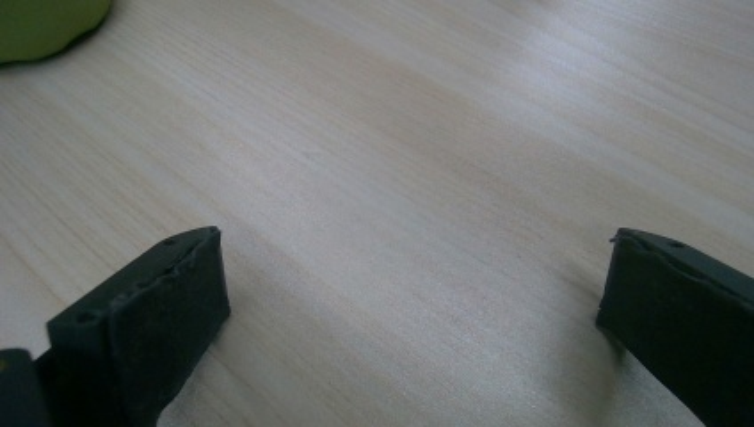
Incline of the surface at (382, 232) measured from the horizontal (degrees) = 0
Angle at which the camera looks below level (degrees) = 64
